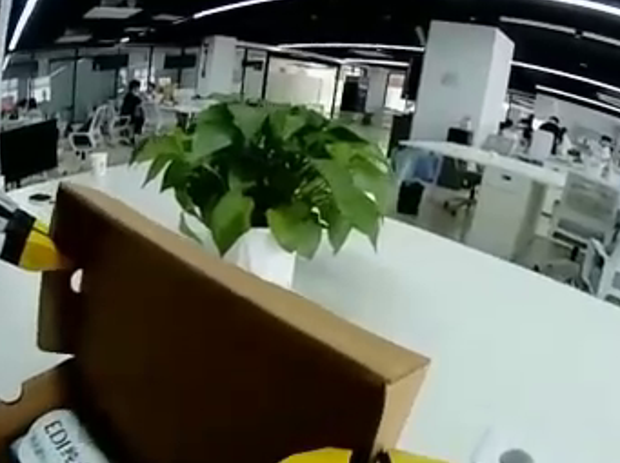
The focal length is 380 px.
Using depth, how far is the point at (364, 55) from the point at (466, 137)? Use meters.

~2.193 m

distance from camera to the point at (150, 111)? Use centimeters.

~506.9 cm

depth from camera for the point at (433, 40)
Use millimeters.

~4770 mm

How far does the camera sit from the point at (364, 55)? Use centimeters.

~562.6 cm

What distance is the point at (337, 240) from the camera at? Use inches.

~23.2 in

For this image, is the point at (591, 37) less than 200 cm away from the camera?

nope

